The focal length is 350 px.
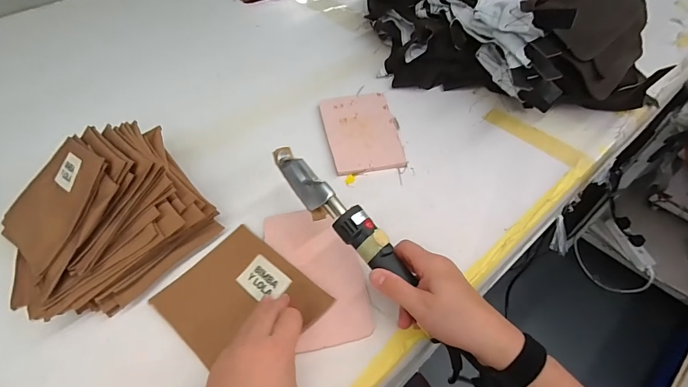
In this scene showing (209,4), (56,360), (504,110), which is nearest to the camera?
(56,360)

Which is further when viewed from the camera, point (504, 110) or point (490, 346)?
point (504, 110)

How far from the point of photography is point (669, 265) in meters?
1.095

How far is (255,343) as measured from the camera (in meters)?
0.301

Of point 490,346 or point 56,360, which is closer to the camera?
point 490,346

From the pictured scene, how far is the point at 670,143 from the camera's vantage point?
2.360 ft

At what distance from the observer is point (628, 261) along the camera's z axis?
3.528 ft

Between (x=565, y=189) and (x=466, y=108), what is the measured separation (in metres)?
0.207

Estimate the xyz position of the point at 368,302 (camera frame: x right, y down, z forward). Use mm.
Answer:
(28, 123, 396)

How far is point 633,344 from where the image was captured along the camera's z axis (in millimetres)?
1075

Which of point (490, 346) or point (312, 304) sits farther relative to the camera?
point (312, 304)

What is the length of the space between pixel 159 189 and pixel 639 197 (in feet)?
4.373

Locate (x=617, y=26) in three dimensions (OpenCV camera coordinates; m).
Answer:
(0.422, -0.259, 0.544)

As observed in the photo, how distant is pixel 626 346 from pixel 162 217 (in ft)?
4.441

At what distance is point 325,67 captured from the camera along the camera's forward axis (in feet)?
2.350

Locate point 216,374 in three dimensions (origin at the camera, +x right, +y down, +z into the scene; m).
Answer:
(-0.108, 0.153, 0.297)

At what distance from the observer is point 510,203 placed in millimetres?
472

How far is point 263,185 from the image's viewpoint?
53.0 centimetres

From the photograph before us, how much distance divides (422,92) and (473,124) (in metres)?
0.116

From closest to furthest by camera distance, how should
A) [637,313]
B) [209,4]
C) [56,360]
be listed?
[56,360] < [209,4] < [637,313]

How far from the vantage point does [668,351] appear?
1008mm

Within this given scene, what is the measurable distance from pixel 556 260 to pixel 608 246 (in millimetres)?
163

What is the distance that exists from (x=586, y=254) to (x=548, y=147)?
0.822 m
